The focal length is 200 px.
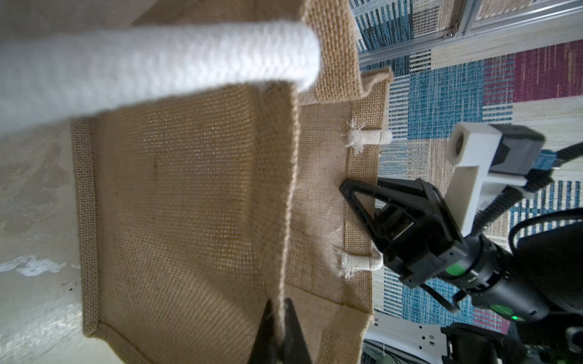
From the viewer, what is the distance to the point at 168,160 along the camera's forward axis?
0.120 metres

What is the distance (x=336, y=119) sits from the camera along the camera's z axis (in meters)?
0.229

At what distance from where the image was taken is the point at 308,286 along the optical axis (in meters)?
0.248

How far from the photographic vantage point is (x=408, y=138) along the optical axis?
73.5cm

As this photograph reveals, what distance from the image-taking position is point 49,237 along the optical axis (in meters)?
0.183

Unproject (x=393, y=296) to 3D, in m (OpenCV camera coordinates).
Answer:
(0.419, 0.432, 0.790)

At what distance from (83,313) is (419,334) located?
1.849 ft

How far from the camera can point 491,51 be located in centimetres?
60.6

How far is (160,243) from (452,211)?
25.1cm

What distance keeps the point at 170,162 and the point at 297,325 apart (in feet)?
0.336

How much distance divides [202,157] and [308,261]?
0.194m

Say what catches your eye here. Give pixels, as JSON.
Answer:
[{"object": "rope handle", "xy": [158, 62]}]

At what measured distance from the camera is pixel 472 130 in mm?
165

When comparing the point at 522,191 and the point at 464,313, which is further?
the point at 464,313

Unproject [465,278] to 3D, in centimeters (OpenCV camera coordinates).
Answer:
(17.9, 9.4, 20.3)

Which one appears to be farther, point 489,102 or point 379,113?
point 489,102

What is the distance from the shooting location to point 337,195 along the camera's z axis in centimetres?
24.0
